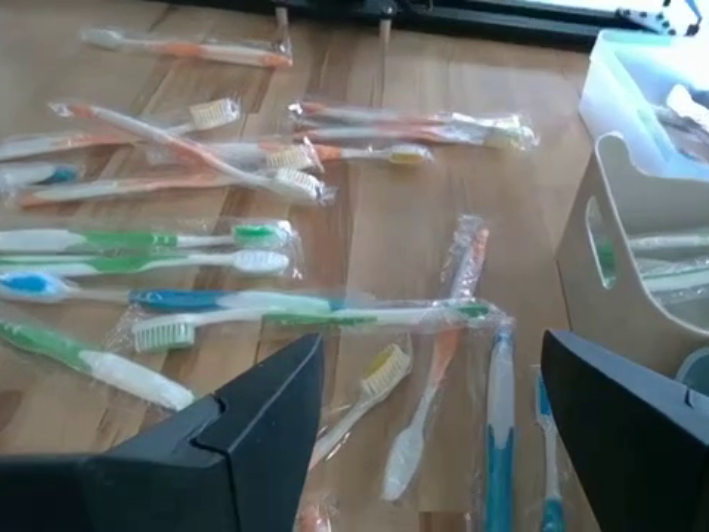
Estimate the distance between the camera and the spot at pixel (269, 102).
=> 40.6 centimeters
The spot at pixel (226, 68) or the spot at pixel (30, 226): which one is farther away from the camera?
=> the spot at pixel (226, 68)
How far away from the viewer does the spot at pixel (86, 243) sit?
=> 29.4 centimeters
